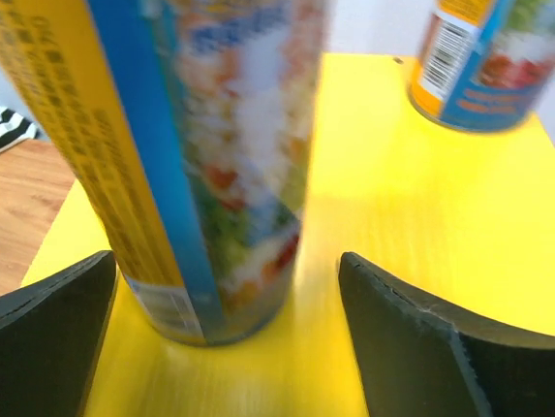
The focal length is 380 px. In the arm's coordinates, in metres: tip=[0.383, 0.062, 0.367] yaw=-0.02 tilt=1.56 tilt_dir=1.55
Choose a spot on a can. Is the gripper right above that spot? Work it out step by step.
Can: pixel (484, 64)
Going straight down, the gripper lands at: (226, 269)
Gap right in the image ≈ 0.117 m
Gap up in the image ≈ 0.078 m
Image right, in the arm's axes = (cos(yaw), sin(yaw)) = (cos(-0.02), sin(-0.02)) = (1.000, -0.020)
Image up, in the arm's axes = (-sin(yaw), cos(yaw)) = (0.020, 1.000)
Move = gap right × image right + gap up × image up = 0.117 × (1.000, -0.020) + 0.078 × (0.020, 1.000) = (0.119, 0.076) m
Goal = tip + move = (0.383, 0.062) + (0.119, 0.076) = (0.502, 0.138) m
Distance to move = √(0.119² + 0.076²) = 0.141 m
Lined up (within 0.02 m)? 0.141 ≥ 0.02, so no
